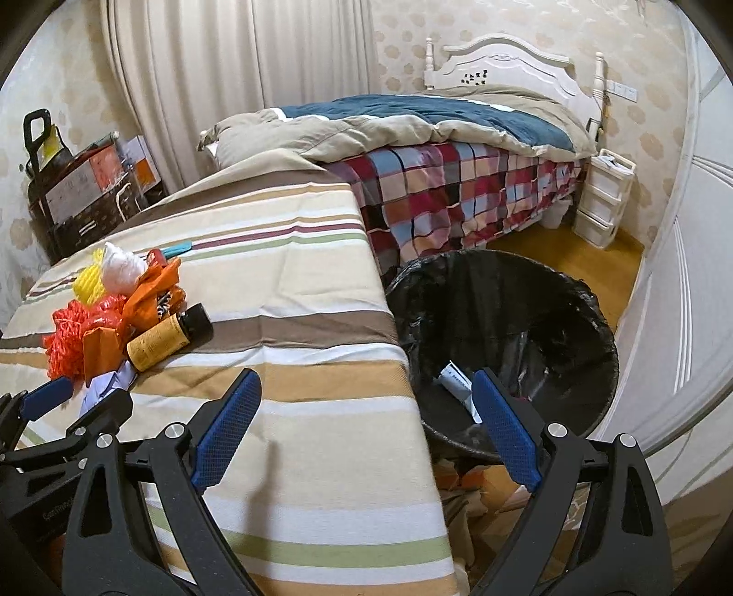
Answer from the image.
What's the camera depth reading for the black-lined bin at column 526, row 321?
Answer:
35 centimetres
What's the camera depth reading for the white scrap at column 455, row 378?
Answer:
33 centimetres
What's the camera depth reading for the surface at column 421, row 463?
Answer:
11 centimetres
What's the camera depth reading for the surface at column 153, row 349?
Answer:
15 centimetres
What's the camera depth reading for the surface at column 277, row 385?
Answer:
15 centimetres
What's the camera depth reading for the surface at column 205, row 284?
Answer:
22 centimetres
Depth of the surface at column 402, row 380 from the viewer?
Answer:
15 centimetres
